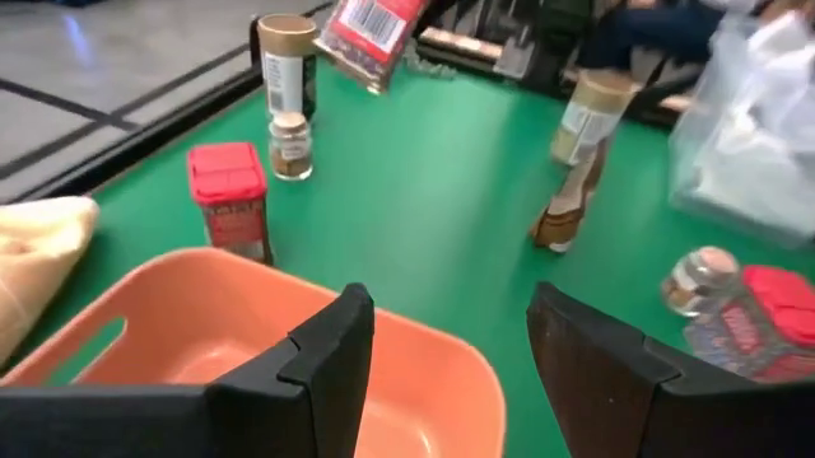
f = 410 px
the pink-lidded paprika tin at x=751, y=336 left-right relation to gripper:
right
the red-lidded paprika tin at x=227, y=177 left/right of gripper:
left
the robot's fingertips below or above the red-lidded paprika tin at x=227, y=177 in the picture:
below
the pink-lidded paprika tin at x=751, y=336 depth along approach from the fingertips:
15.4 cm
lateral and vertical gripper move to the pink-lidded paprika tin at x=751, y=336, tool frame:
23.4 cm to the right, 11.4 cm down
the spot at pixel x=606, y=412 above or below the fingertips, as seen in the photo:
below
